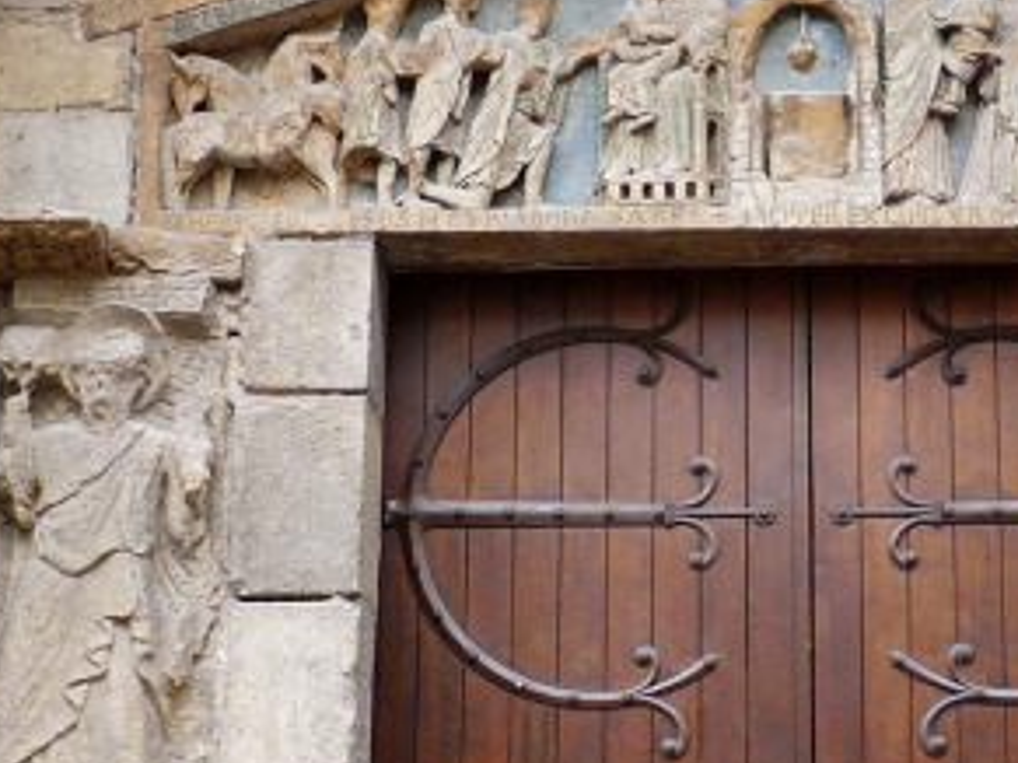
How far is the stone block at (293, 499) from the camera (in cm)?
425.0
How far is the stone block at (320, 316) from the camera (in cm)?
434.0
